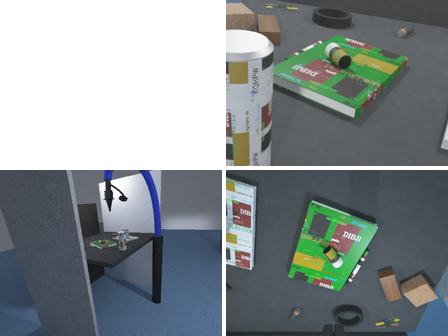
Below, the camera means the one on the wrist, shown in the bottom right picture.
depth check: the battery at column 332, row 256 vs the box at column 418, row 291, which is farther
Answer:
the box
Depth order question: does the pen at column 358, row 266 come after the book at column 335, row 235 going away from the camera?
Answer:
yes
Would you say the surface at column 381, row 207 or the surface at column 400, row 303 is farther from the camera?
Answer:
the surface at column 400, row 303
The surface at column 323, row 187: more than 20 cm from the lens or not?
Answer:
yes
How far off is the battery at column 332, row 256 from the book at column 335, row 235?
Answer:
about 5.0 cm
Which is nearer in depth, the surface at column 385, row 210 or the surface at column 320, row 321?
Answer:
the surface at column 385, row 210
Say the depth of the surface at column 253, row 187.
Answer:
about 32.4 cm
